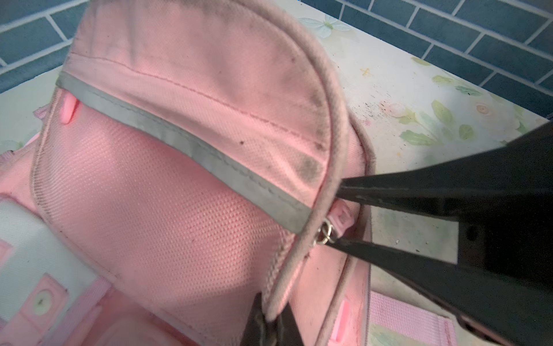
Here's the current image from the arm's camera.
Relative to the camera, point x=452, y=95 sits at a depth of thirty-five centimetres.
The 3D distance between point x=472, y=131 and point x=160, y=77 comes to forty-four centimetres.
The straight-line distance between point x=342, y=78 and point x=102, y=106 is thirty-six centimetres.
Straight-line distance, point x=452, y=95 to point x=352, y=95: nineteen centimetres.
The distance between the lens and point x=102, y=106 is twelve centimetres.
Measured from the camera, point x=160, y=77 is eleven centimetres away.
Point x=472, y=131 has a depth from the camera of thirty-one centimetres.
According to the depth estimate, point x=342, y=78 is thirty-five centimetres from the camera.
